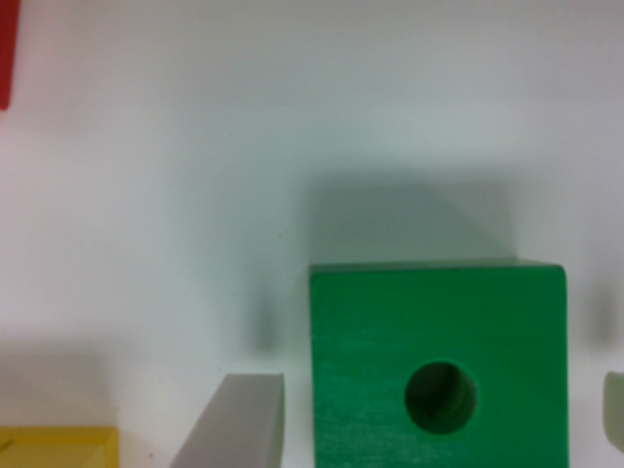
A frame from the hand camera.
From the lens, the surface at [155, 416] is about 0.168m away.
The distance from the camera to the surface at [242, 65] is 0.167m.
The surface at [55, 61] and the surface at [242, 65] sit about 0.051m from each other.
